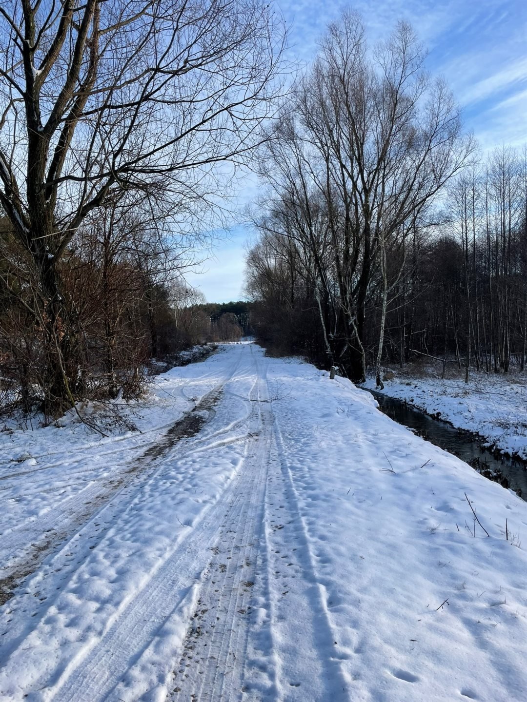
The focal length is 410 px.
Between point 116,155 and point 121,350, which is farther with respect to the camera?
point 121,350

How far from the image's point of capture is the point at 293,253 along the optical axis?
1254 inches

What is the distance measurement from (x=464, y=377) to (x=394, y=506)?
22067 mm

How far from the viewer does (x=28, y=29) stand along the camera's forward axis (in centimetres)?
746

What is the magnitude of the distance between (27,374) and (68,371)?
2.54ft

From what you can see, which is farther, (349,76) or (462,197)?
(462,197)

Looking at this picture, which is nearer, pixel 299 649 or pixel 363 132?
pixel 299 649

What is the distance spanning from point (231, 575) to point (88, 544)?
1.52 m

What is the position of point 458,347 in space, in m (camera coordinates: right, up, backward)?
(17.42, 0.33, -36.16)

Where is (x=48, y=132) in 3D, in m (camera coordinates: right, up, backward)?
(-4.04, 4.10, -7.60)

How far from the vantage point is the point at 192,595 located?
10.4ft

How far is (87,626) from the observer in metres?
2.80

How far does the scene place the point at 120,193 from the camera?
7859 millimetres

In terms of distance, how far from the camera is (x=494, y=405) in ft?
49.9

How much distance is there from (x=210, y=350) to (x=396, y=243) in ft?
94.0

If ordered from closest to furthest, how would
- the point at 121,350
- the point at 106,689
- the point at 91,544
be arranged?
the point at 106,689 → the point at 91,544 → the point at 121,350

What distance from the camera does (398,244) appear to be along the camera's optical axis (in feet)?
78.6

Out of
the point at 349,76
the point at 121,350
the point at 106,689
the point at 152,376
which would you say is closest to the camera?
the point at 106,689

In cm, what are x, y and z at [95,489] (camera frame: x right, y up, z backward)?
(-227, -188, -550)

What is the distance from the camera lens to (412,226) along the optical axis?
767 inches

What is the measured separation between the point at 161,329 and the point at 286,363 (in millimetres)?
13753

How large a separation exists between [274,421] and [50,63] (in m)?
8.63

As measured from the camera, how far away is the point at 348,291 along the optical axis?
20109 mm
